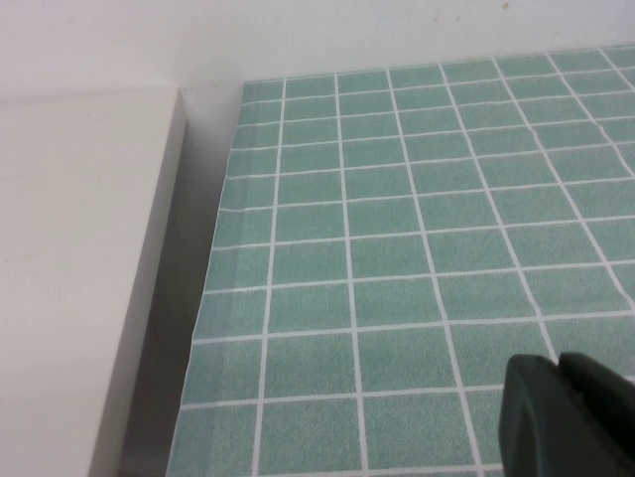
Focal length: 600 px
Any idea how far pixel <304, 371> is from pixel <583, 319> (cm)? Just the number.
14.7
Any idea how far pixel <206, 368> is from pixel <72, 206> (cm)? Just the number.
17.7
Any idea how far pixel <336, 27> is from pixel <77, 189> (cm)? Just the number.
25.9
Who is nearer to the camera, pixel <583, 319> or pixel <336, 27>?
pixel <583, 319>
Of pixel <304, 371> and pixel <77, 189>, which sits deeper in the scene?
pixel <77, 189>
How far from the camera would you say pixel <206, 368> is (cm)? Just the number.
31.3
